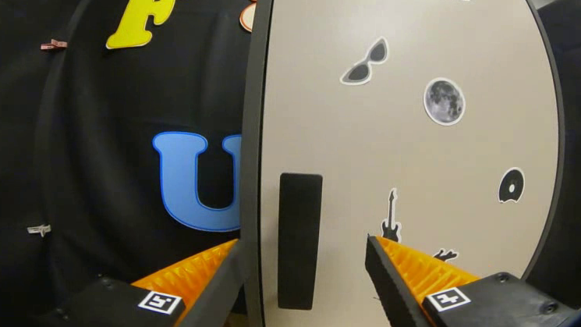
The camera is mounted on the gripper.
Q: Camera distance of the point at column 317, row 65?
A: 7.6 inches.
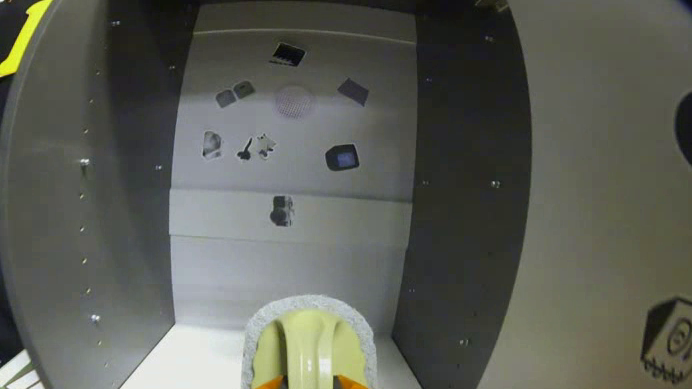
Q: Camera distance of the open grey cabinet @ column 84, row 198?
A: 8.5 inches.
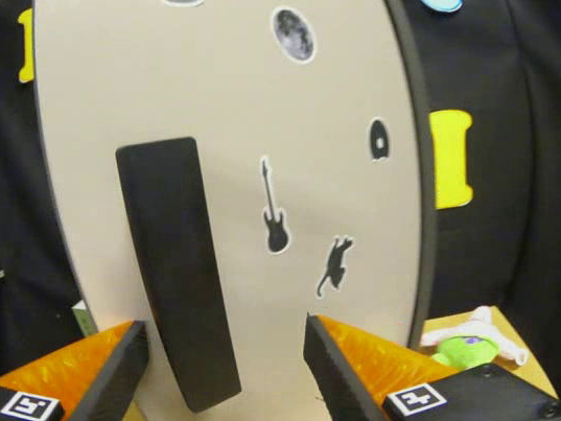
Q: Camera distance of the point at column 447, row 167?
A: 34.5 inches.
